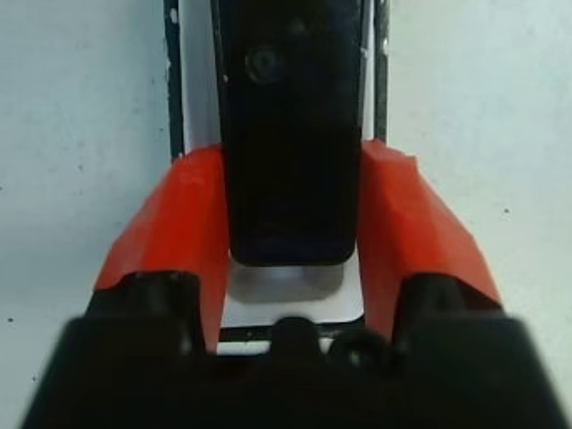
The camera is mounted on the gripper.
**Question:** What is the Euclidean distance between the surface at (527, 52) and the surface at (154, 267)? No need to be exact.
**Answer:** approximately 11 cm

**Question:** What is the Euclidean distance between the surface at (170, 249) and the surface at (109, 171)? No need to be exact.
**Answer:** approximately 6 cm

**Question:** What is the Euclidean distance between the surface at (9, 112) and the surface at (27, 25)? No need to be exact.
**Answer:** approximately 2 cm

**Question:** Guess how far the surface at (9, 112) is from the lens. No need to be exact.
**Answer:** approximately 13 cm

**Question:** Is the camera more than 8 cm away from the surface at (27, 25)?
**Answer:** yep

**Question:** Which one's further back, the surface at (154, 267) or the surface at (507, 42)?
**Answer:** the surface at (507, 42)

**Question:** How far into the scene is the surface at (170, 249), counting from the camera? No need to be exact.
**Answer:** approximately 8 cm

